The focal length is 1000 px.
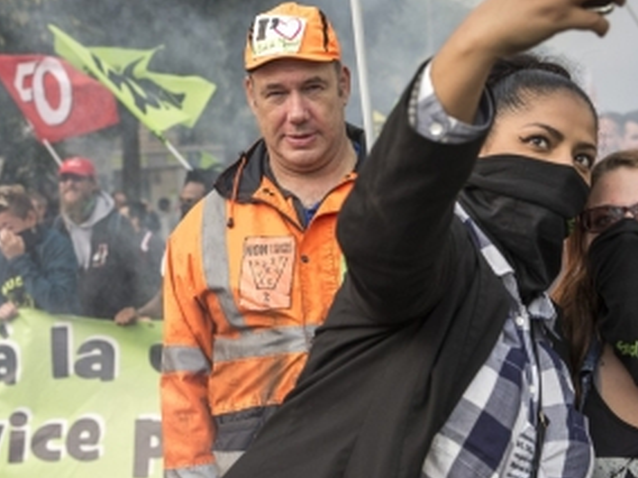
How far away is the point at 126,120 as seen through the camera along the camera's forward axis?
12630mm

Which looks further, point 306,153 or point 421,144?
point 306,153

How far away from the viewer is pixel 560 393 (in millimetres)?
1382

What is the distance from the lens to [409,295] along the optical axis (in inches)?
44.1

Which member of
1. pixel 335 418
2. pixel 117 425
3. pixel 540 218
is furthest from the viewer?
pixel 117 425

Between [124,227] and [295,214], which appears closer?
[295,214]

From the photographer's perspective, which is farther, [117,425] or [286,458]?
[117,425]

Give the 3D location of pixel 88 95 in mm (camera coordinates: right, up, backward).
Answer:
(-1632, 1018, -7045)

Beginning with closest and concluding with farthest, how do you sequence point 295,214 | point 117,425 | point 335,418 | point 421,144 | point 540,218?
point 421,144 < point 335,418 < point 540,218 < point 295,214 < point 117,425

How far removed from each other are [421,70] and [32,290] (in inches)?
180

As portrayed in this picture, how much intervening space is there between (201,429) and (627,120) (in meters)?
5.72

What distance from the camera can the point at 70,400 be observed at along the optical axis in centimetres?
490

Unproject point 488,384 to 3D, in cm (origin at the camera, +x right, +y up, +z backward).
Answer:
(21, -18, -124)

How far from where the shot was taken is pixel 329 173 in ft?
8.59

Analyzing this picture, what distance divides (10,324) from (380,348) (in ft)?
13.6

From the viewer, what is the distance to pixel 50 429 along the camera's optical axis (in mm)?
4899

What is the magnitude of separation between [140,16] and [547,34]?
29.2 ft

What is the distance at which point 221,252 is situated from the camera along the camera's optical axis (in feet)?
8.30

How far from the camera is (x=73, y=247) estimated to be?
5.51 metres

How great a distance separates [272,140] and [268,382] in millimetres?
617

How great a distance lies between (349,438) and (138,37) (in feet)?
29.0

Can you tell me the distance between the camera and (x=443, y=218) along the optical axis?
3.50 feet

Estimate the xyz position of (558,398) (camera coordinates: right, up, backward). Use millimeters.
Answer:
(324, -217, -1371)
